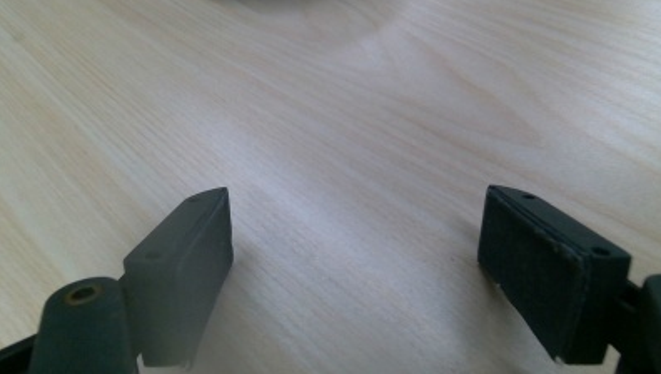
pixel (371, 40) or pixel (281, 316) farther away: pixel (371, 40)
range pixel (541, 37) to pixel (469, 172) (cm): 7.8
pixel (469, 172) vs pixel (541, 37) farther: pixel (541, 37)
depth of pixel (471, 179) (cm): 11.9
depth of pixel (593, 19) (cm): 15.7
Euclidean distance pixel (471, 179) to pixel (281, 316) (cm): 7.4
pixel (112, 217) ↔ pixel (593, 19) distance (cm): 20.5
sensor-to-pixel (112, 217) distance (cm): 11.6
